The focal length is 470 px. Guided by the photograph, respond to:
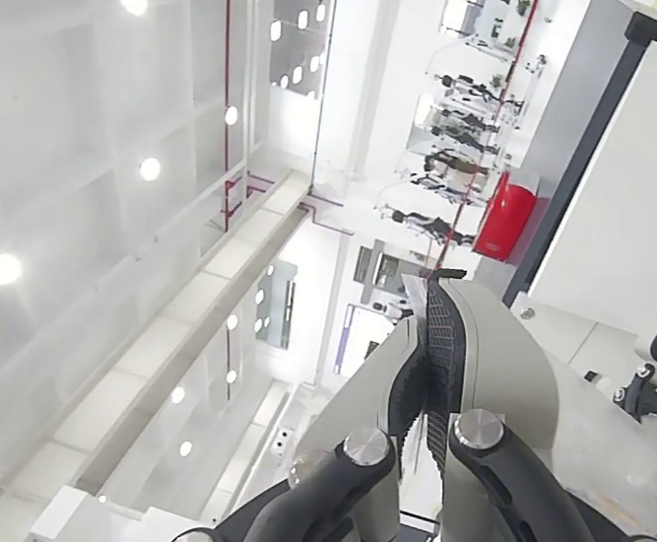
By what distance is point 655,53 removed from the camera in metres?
0.44

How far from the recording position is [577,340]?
2.153 feet

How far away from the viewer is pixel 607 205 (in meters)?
0.53

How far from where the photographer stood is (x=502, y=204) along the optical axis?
68.9 cm

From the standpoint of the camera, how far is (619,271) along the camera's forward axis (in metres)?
0.57

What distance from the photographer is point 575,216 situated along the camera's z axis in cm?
55.2

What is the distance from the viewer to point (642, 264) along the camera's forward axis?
55.4 centimetres
